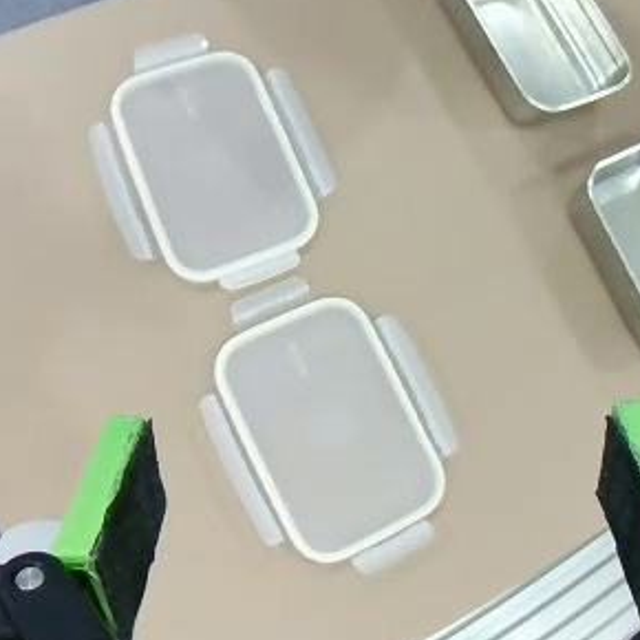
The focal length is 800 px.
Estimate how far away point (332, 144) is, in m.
0.674
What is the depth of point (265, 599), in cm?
53.8
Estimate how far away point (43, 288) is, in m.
0.576
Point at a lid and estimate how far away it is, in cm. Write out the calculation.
Pixel: (340, 451)
Edge pixels: (274, 319), (384, 540)
Apparent span = sqrt((384 - 274)**2 + (540 - 319)**2) = 247 px
Real span ~ 19.1 cm
Distance from the camera = focal length * real span / apparent span = 800 * 19.1 / 247 = 61.9 cm
